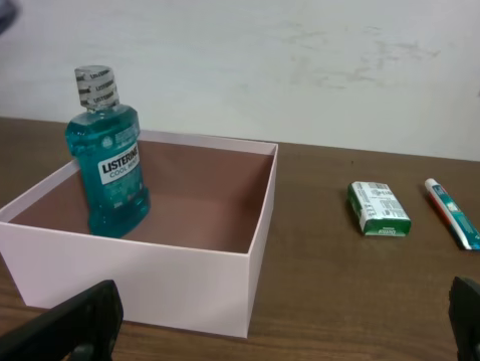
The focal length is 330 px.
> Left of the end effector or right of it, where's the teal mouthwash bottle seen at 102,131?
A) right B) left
B
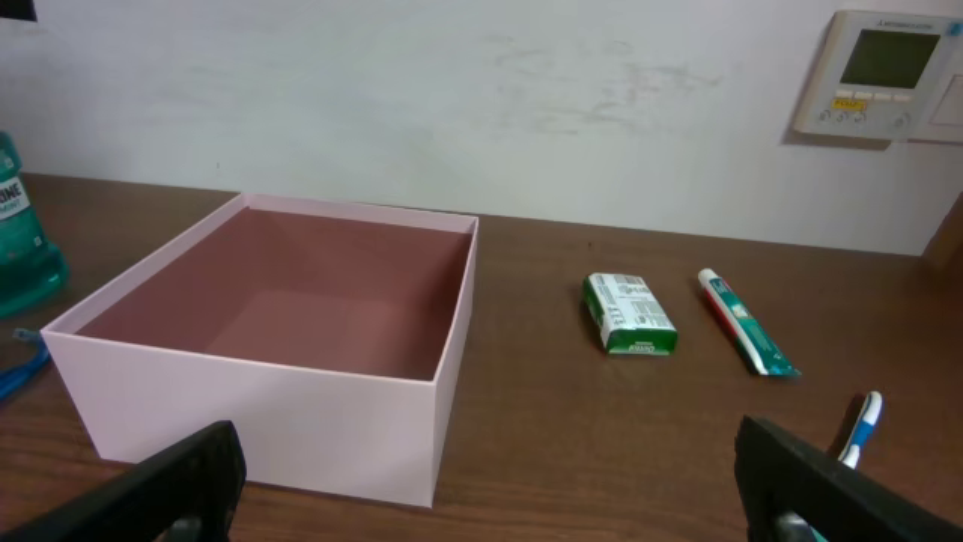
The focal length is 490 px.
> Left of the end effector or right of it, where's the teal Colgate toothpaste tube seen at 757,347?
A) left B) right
B
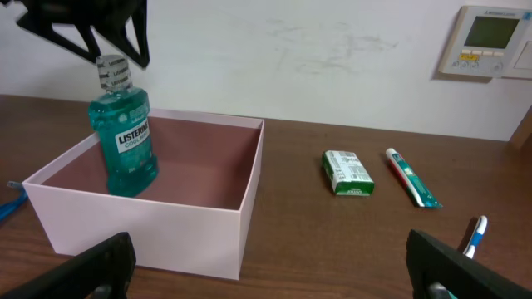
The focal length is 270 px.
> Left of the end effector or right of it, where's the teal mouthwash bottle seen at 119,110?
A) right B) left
B
